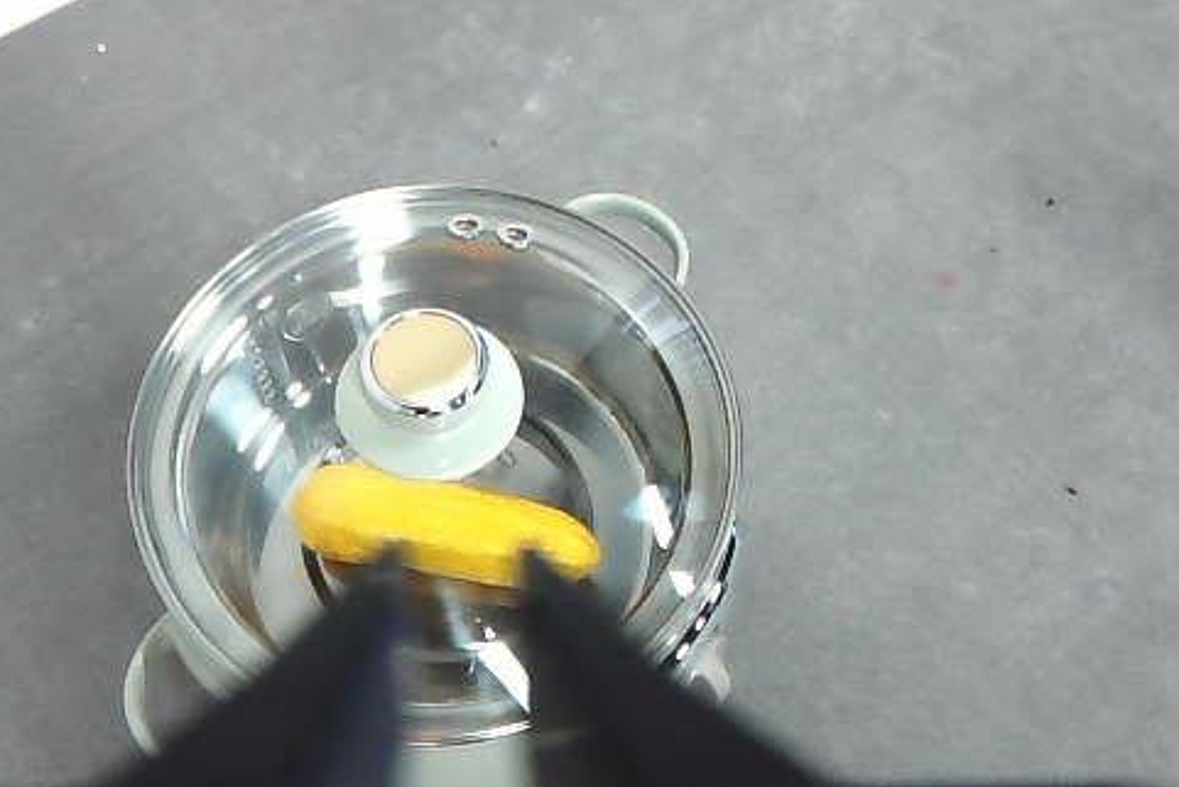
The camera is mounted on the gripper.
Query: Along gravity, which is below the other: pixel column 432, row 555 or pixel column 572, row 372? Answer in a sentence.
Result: Pixel column 572, row 372 is lower.
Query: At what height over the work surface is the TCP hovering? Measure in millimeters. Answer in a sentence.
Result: I'd estimate 405 millimetres.
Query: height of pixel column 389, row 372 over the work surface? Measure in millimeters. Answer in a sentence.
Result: Its height is 194 millimetres.
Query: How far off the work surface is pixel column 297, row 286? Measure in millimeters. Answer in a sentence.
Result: It's 132 millimetres up.
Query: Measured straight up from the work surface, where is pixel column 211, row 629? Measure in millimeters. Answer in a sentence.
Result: It's 139 millimetres up.
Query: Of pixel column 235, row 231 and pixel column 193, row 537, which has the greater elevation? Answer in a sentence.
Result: Pixel column 193, row 537 is higher.
